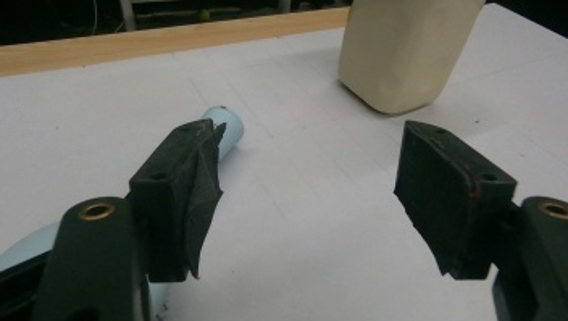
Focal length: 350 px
**How far is pixel <84, 168> from me, looking through this camera?**
9.0 inches

**How far is pixel <250, 316> from me, looking through this camera?**
6.7 inches

**How far is pixel <252, 291> from me, looking through this camera?**
7.1 inches

**How far is pixel <338, 142> from me, looking through this camera?**
10.7 inches

**How far is pixel <462, 310> from me, looking through this camera?**
7.2 inches

**How far is pixel <384, 36> from me, looking through this camera?**
10.3 inches

**From this vantage point, how far off is pixel <110, 262>?**
2.4 inches

**For the log: distance between pixel <338, 142> and pixel <252, 291>?**
5.4 inches

